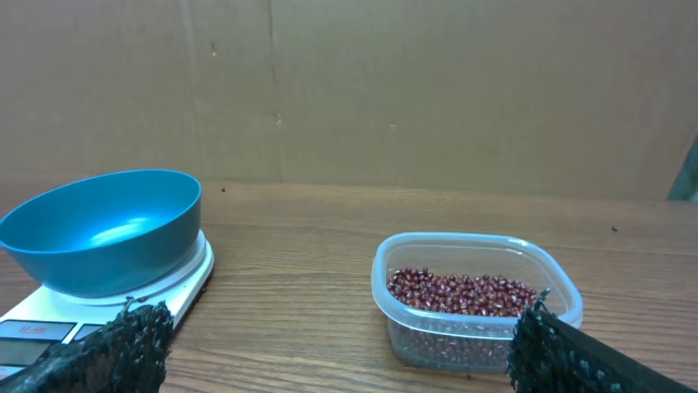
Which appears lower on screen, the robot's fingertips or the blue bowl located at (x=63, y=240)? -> In the picture, the robot's fingertips appear lower than the blue bowl located at (x=63, y=240).
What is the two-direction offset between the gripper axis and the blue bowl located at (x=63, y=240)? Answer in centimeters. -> In the gripper frame, pointing the fingers straight at the blue bowl located at (x=63, y=240) calls for a shift of 29.5 cm left and 12.4 cm down.
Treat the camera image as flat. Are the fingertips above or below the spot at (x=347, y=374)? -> The fingertips appear above the spot at (x=347, y=374) in the camera image.
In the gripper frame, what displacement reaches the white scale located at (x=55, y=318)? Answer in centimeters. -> The fingertips will meet the white scale located at (x=55, y=318) after a gripper-frame move of 26.0 cm left, 15.8 cm down and 16.5 cm forward.
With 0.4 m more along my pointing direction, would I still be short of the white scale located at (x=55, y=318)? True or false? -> False
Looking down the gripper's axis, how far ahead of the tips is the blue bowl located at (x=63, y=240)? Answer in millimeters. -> Around 238 mm to go.
